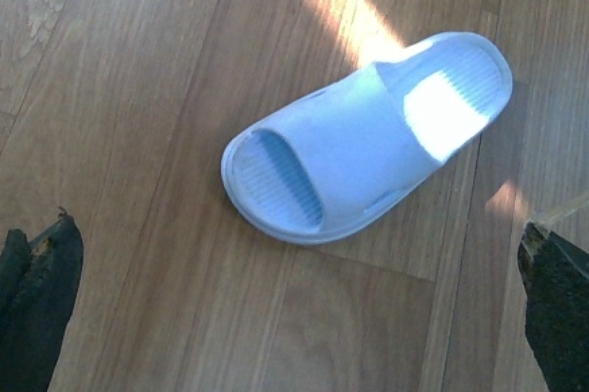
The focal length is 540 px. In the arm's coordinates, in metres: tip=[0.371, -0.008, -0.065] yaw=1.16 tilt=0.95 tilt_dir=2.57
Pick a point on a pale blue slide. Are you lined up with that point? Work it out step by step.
Pale blue slide: at (326, 163)
Going straight down, the gripper lands at: (153, 318)
Offset right in the image ≈ 0.104 m
Offset up in the image ≈ 0.101 m
Image right, in the arm's axes = (cos(yaw), sin(yaw)) = (cos(1.16), sin(1.16)) = (0.399, 0.917)
Image up, in the arm's axes = (-sin(yaw), cos(yaw)) = (-0.917, 0.399)
Move = offset right * image right + offset up * image up = 0.104 * (0.399, 0.917) + 0.101 * (-0.917, 0.399) = (-0.051, 0.136) m
New position = tip + move = (0.371, -0.008) + (-0.051, 0.136) = (0.320, 0.128) m
Length of the move = sqrt((-0.051)^2 + 0.136^2) = 0.145 m
Lined up (within 0.02 m)? 0.145 >= 0.02, so no
